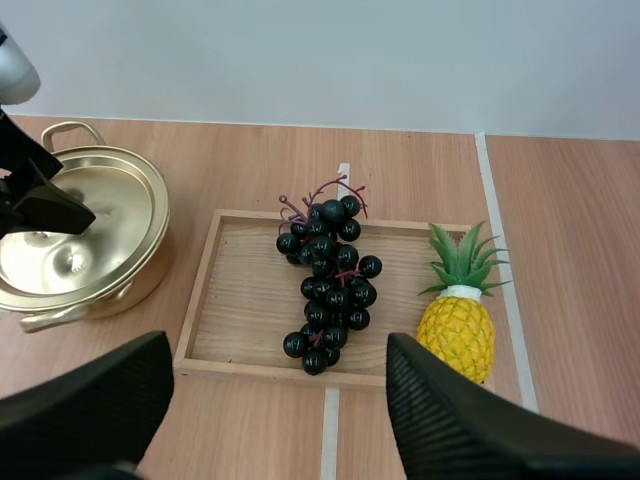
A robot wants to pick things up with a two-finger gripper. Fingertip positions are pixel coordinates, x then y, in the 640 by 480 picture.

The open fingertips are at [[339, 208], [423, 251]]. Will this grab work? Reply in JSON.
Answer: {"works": false, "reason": "off_balance"}

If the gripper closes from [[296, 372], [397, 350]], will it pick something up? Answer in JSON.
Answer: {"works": false, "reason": "off_balance"}

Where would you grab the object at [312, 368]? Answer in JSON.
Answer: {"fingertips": [[301, 273], [388, 254]]}

